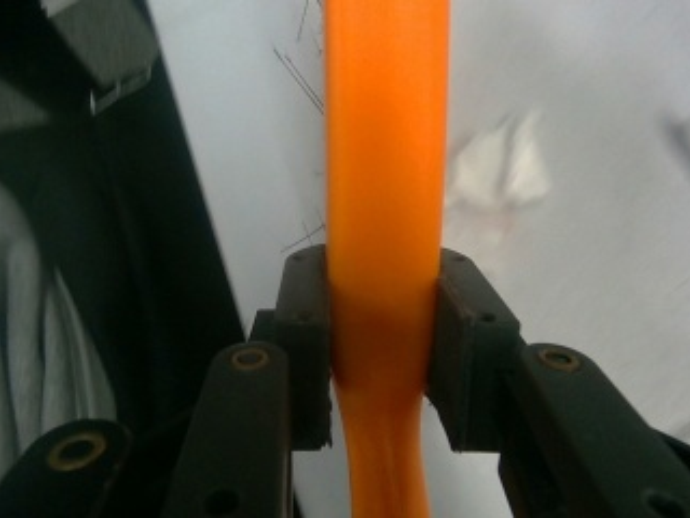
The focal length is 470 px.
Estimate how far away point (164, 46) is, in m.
0.22
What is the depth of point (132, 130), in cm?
22.2
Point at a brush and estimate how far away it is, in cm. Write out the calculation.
Location: (384, 162)
Edge pixels: (326, 259), (438, 259)
Apparent span = 438 - 326 = 112 px
Physical span ≈ 2.1 cm
Depth = focal length * physical span / apparent span = 470 * 2.1 / 112 = 8.8 cm
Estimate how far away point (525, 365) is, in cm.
7.0
